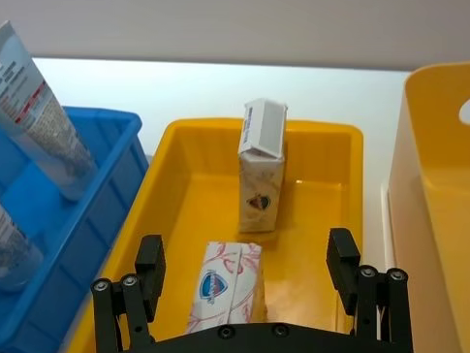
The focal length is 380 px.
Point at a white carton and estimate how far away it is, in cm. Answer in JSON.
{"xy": [261, 148], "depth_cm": 27.6}
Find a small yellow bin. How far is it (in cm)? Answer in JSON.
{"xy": [185, 204], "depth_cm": 39.3}
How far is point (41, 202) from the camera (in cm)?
42.5
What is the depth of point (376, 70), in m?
0.508
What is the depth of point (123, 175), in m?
0.378
